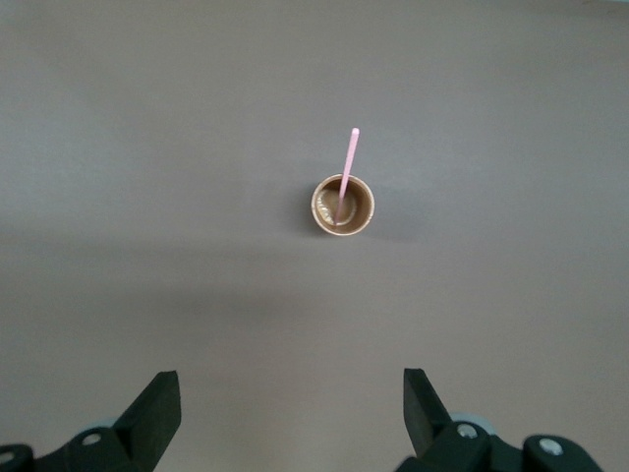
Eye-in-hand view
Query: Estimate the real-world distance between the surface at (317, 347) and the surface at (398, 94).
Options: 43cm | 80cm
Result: 43cm
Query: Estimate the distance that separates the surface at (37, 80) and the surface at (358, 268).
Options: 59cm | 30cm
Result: 59cm
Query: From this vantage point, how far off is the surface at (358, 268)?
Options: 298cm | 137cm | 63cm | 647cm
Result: 63cm
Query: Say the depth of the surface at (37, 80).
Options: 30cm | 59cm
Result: 59cm
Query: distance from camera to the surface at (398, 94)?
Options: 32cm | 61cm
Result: 61cm
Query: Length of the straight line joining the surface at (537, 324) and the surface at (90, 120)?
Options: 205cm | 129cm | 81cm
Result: 81cm
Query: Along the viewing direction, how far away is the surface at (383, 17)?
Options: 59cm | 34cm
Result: 59cm
